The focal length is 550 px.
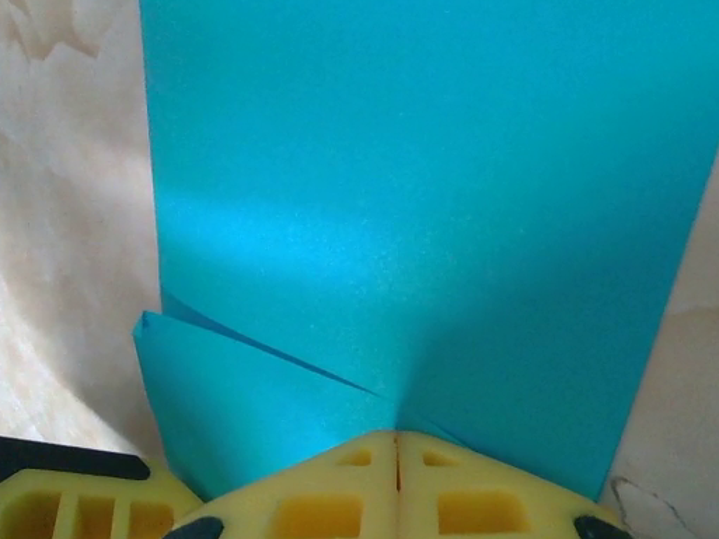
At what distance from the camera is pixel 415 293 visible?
83mm

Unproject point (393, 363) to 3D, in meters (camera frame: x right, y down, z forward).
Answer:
(0.006, 0.015, 0.090)

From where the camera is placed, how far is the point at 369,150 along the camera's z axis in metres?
0.08

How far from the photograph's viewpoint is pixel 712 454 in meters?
0.06

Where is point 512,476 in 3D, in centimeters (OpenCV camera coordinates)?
(2.0, 2.8, 7.3)

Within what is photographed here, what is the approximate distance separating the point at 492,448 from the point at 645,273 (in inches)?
1.41

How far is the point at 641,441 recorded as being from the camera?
0.218 feet

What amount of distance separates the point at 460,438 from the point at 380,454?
1.3cm

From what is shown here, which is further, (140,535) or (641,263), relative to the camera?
(140,535)

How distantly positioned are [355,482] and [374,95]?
54mm

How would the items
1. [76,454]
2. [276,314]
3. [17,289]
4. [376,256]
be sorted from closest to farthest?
[376,256], [276,314], [76,454], [17,289]

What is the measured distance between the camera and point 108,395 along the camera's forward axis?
169mm

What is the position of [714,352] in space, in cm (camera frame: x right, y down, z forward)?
(3.9, 0.9, 5.8)

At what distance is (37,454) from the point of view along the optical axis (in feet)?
0.41

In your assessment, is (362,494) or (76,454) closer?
(362,494)

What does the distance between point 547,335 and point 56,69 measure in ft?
0.43

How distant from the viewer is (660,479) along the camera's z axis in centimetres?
6.6

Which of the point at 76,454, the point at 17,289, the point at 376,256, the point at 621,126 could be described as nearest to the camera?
the point at 621,126

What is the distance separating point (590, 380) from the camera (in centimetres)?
6.9

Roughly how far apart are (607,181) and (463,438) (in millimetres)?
45

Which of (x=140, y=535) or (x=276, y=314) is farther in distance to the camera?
(x=140, y=535)

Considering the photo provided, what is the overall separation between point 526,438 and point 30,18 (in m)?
0.15

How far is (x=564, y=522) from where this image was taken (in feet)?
0.20
